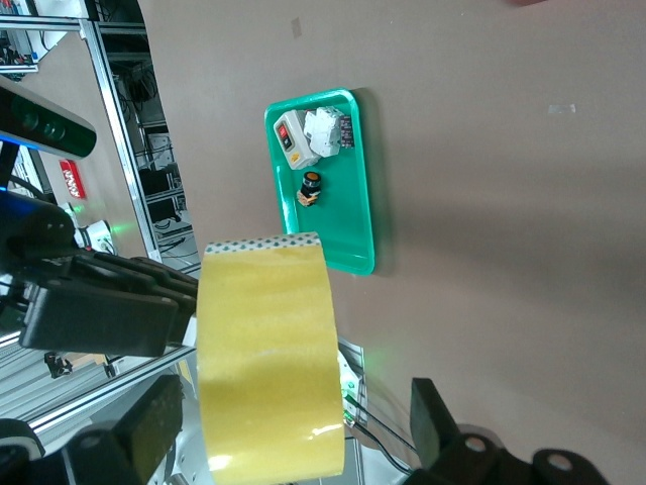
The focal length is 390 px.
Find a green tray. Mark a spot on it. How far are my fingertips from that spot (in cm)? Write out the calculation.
Where the fingertips would meet: at (299, 386), depth ≈ 16.4 cm
Green tray: at (339, 216), depth ≈ 77.3 cm
Forward = object depth - fingertip depth = 77.3 - 16.4 = 60.9 cm
Right of the fingertips ≈ 3.9 cm
Down from the fingertips ≈ -11.4 cm
Distance = √(forward² + right² + down²) = √(60.9² + 3.9² + (-11.4)²) = 62.1 cm
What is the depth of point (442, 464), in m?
0.097
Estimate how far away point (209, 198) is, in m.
1.202
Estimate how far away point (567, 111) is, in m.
0.440
